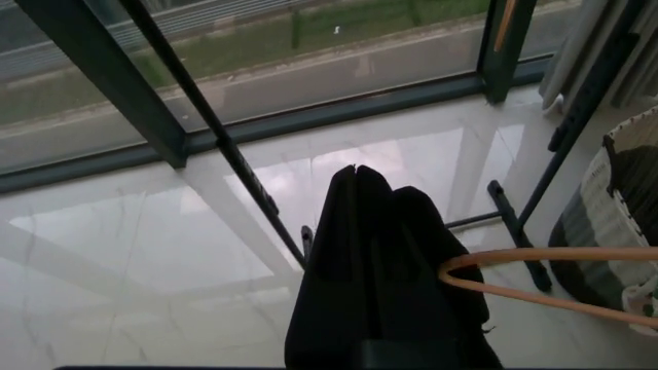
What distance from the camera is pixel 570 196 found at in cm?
117.8

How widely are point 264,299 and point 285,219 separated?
0.309 meters

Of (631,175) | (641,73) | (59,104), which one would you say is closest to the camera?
(631,175)

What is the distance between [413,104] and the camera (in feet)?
4.955

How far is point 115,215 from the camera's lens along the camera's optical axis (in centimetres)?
148.5

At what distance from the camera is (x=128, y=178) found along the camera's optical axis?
158.5 centimetres

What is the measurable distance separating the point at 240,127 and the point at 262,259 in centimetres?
65.3

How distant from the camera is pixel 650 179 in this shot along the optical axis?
0.969 meters

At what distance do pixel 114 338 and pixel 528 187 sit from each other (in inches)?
62.67

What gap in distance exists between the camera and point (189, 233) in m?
1.366

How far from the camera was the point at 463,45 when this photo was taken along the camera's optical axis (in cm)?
141.3

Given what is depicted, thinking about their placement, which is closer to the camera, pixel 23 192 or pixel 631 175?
pixel 631 175

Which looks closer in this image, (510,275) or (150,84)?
(510,275)

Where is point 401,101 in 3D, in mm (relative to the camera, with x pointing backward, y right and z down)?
(-1497, 343, -392)

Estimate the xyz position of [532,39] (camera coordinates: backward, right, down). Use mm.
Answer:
(-1416, 885, -639)

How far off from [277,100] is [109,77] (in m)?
0.647

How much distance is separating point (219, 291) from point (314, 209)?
1.505 feet

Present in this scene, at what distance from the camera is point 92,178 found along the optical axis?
162.7 cm

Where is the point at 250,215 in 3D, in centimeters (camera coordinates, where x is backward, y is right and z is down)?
(-136.3, -29.9, 10.7)

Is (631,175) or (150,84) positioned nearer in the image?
(631,175)

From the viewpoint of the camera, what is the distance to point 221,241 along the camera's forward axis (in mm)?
1324

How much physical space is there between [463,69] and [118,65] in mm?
1410

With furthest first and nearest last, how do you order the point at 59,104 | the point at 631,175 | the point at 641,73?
the point at 59,104 > the point at 641,73 > the point at 631,175
